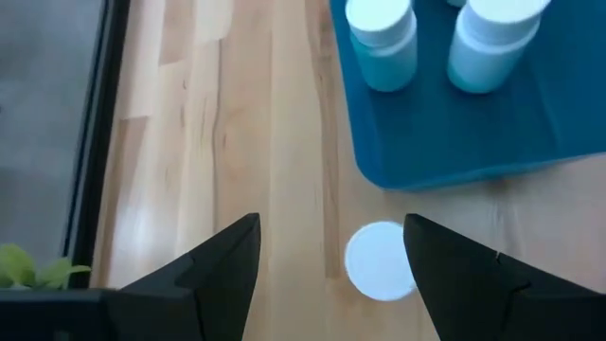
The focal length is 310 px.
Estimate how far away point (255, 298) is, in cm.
23.1
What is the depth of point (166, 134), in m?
0.293
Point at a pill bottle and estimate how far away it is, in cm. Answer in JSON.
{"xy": [381, 260], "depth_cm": 14.2}
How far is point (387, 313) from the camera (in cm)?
19.9
